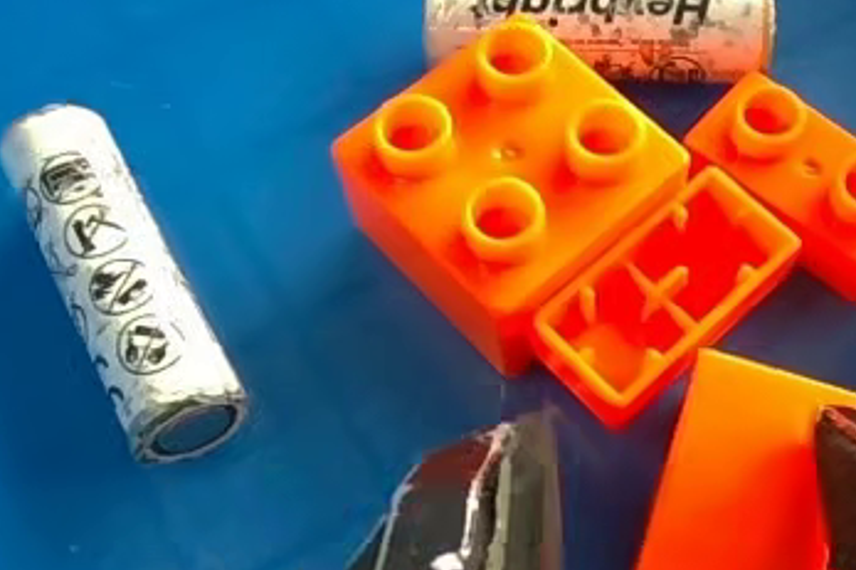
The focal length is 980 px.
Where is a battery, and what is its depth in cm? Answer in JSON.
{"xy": [166, 371], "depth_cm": 10.9}
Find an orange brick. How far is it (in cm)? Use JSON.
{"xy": [494, 173], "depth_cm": 11.3}
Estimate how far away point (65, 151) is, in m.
0.121
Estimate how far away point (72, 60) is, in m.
0.143
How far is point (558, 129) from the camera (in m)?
0.115
